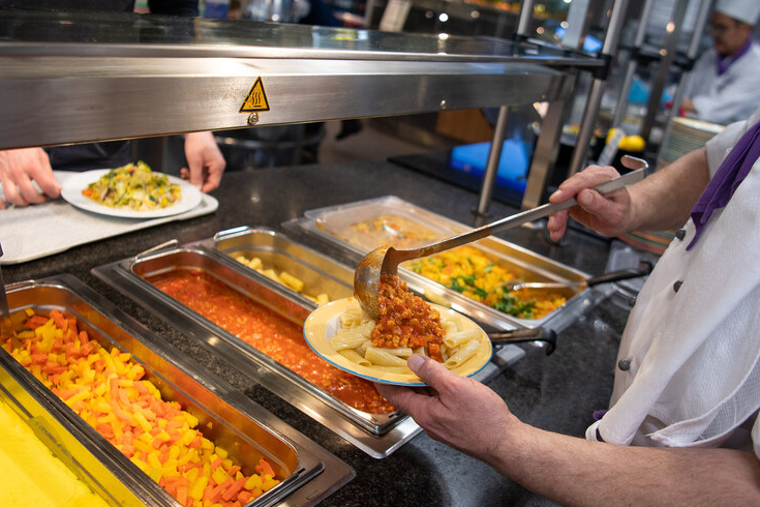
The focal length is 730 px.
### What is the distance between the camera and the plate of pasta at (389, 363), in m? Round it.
Looks like 0.81 m.

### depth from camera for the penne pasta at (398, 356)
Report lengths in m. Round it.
0.82 m or so.

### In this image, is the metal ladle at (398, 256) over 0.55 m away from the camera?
yes

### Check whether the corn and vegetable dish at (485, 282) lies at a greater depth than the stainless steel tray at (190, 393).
yes

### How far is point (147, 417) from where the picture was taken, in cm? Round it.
I'd say 83 cm.

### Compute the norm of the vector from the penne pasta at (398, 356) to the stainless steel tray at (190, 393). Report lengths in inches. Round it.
It's about 10 in.

